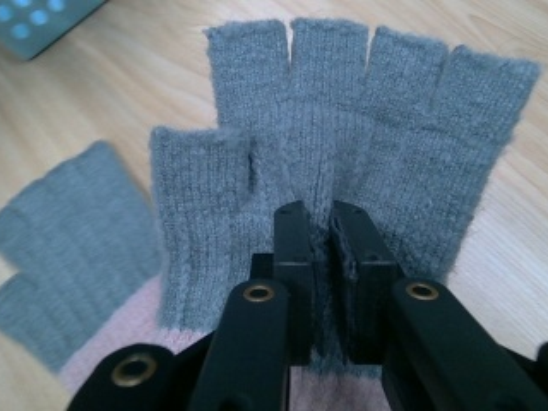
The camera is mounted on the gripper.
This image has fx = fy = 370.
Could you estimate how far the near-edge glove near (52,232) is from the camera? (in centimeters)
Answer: 22.3 cm
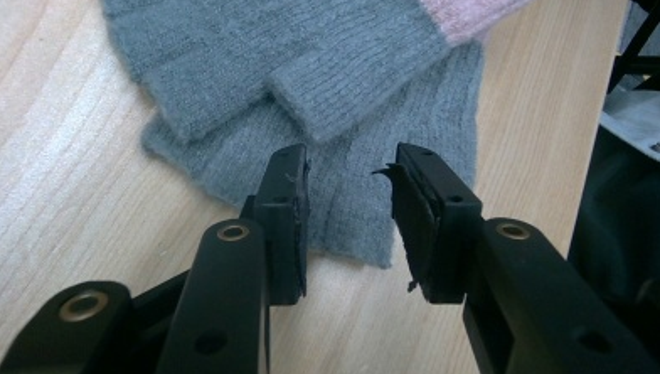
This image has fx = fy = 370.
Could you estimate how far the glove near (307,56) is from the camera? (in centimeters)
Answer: 11.6 cm
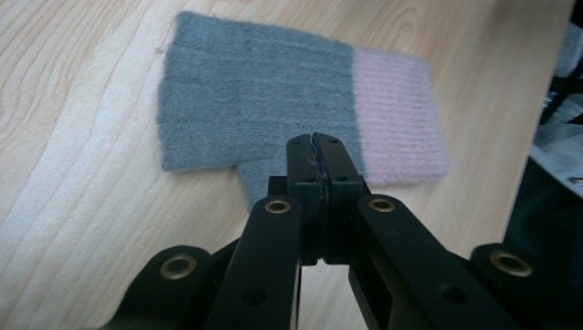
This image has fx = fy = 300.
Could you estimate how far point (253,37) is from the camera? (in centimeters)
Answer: 16.9 cm
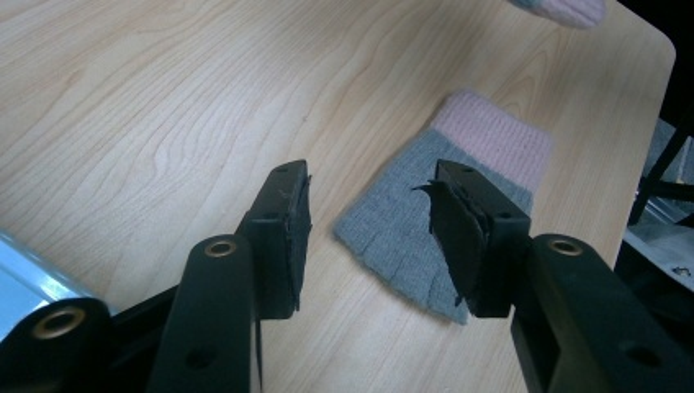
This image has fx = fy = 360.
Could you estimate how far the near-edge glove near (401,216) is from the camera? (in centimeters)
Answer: 21.6 cm
